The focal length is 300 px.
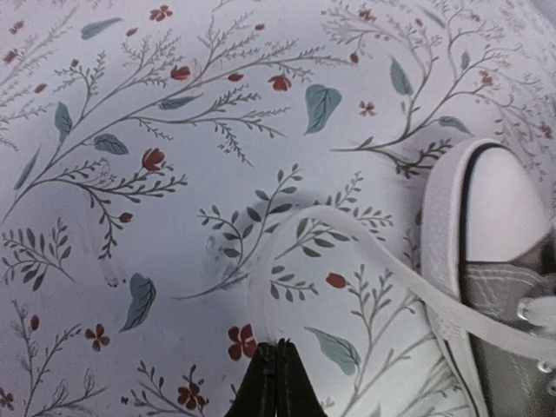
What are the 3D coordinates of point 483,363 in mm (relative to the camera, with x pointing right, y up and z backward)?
(88, -67, -92)

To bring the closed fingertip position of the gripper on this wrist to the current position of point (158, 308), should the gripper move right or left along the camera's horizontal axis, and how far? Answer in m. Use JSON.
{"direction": "left", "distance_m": 0.051}

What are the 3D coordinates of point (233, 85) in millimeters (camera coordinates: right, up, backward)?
(-22, 63, -148)

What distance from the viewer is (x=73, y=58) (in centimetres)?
14.5

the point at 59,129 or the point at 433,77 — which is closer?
the point at 59,129

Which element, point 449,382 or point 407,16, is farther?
point 407,16

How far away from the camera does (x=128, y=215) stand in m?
0.125

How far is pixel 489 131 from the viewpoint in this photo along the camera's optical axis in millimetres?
161

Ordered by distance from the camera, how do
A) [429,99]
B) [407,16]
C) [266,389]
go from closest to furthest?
[266,389] < [429,99] < [407,16]

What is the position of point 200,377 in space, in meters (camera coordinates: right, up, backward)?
(-0.032, -0.074, -0.110)

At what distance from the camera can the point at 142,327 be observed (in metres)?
0.113

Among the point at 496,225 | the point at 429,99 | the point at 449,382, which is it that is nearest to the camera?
the point at 496,225

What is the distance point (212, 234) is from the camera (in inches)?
5.00

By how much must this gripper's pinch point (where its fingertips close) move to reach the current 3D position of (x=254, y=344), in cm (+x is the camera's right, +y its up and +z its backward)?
(-0.9, -0.8, -2.3)

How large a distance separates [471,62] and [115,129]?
0.821 feet

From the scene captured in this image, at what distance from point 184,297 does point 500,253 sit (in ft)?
0.434

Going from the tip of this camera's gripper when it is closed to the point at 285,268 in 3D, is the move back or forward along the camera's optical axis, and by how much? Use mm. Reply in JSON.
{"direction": "forward", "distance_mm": 33}

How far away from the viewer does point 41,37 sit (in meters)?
0.149

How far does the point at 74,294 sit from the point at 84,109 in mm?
99

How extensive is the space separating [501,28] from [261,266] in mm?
325

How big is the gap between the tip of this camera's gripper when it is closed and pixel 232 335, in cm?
3.0

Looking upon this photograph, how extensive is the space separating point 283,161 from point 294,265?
4.9 centimetres

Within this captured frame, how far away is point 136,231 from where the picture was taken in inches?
4.86

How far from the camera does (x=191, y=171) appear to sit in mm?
133

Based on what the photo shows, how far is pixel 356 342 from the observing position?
12.0 centimetres

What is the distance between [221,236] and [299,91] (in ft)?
0.282

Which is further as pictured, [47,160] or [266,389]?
[47,160]
